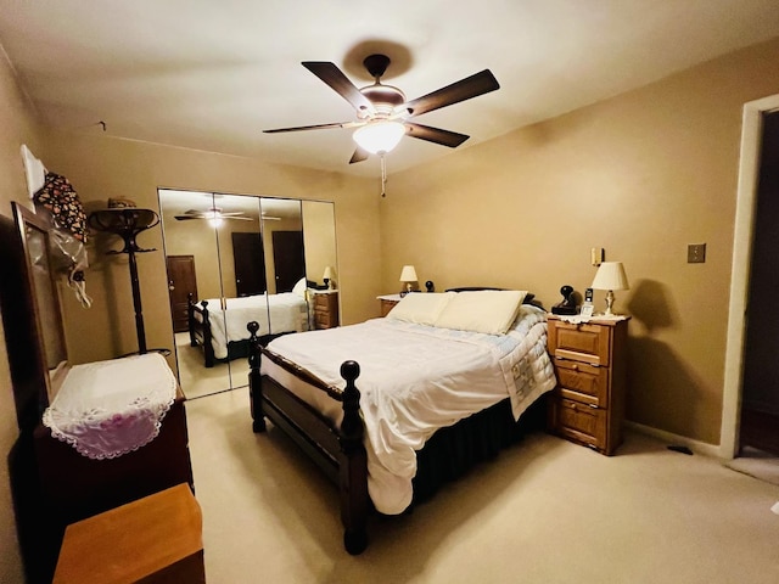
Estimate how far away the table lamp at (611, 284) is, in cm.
229.3
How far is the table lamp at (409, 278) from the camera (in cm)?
405.5
